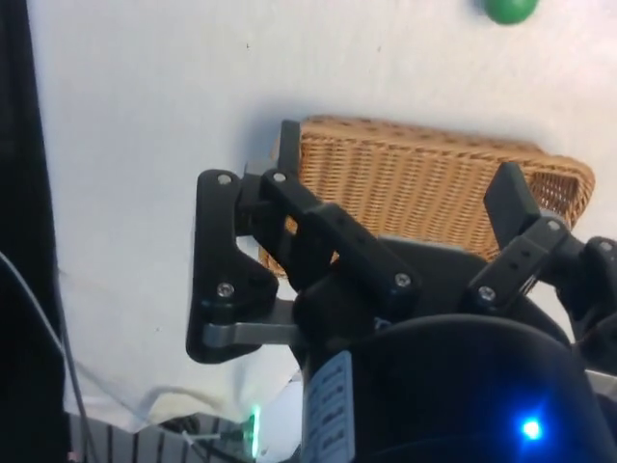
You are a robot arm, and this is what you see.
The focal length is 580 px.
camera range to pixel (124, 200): 62.1 centimeters
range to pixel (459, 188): 60.3 centimeters
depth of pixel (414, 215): 62.7 centimeters
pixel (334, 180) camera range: 59.0 centimeters
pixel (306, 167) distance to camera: 57.9 centimeters
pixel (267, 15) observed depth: 49.0 centimeters
